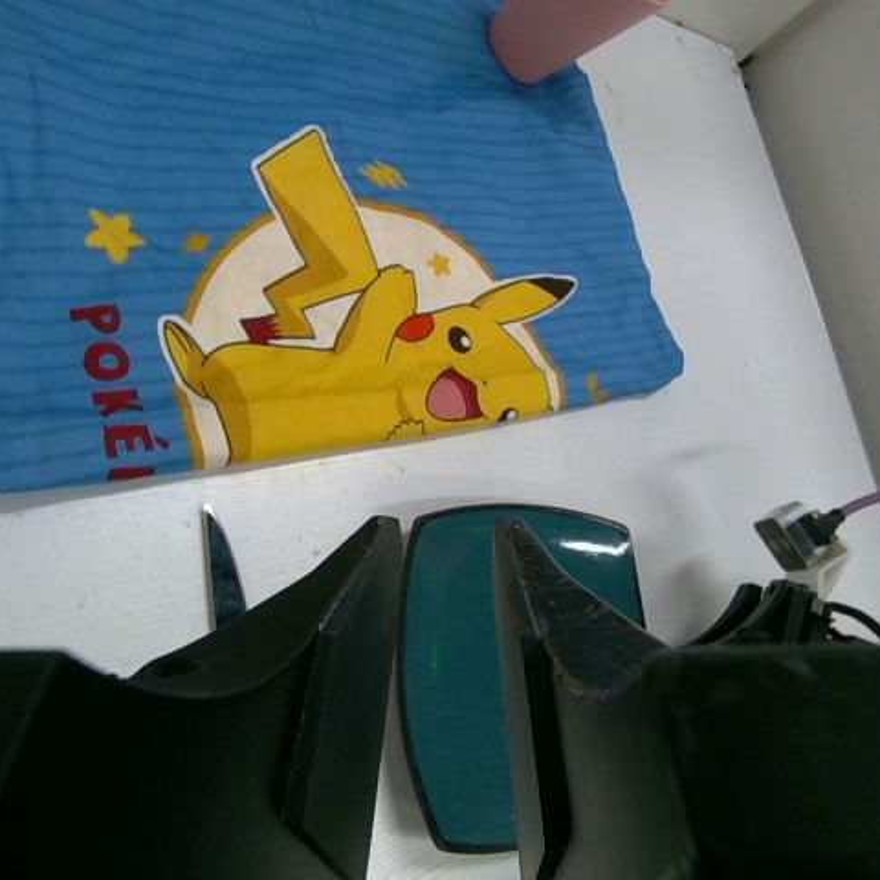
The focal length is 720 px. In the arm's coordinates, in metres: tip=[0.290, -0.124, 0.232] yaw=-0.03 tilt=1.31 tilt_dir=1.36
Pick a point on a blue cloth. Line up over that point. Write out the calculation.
Blue cloth: at (52, 110)
Where the gripper would land: (177, 632)
Error right in the image ≈ -0.095 m
Error up in the image ≈ 0.233 m
Image right, in the arm's axes = (cos(yaw), sin(yaw)) = (cos(-0.03), sin(-0.03)) = (1.000, -0.030)
Image up, in the arm's axes = (-sin(yaw), cos(yaw)) = (0.030, 1.000)
Move = error right * image right + error up * image up = -0.095 * (1.000, -0.030) + 0.233 * (0.030, 1.000) = (-0.088, 0.236) m
Target = tip + move = (0.290, -0.124) + (-0.088, 0.236) = (0.202, 0.112) m
Length of the move = sqrt((-0.088)^2 + 0.236^2) = 0.252 m
Lined up before moving (within 0.02 m)? 0.252 >= 0.02, so no
